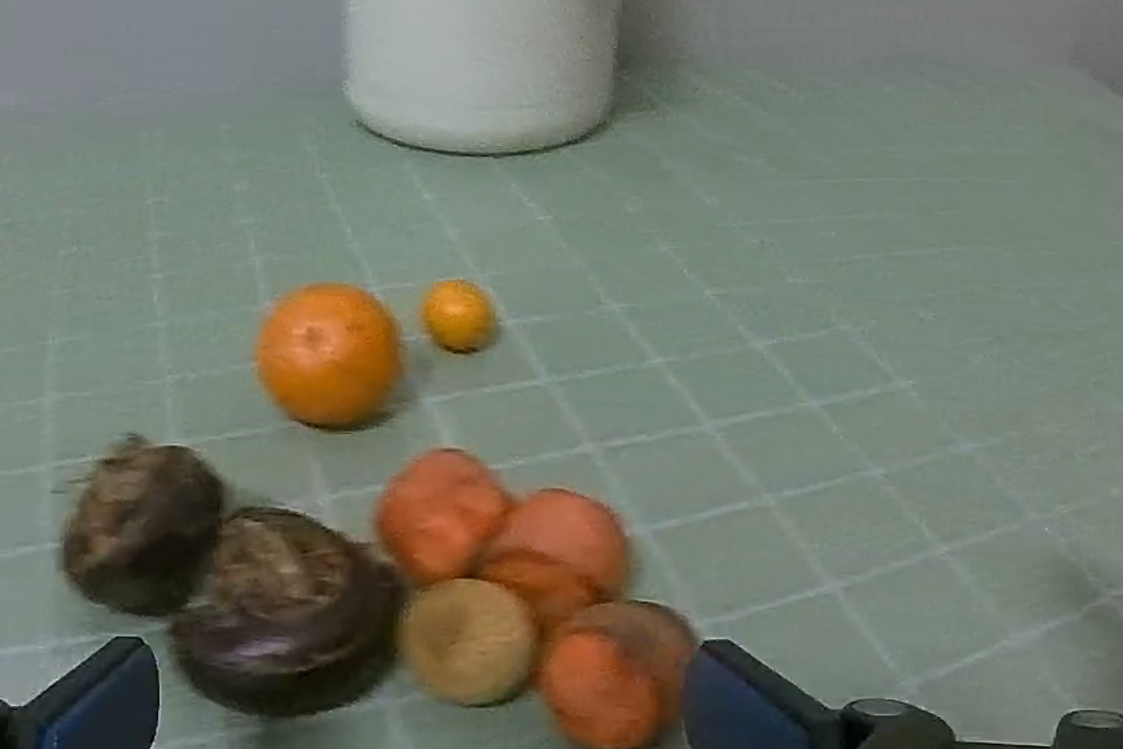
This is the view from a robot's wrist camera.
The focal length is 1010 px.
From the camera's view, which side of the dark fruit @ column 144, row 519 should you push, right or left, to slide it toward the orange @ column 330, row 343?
left
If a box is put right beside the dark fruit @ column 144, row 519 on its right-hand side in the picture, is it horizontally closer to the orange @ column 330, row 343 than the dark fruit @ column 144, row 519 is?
yes
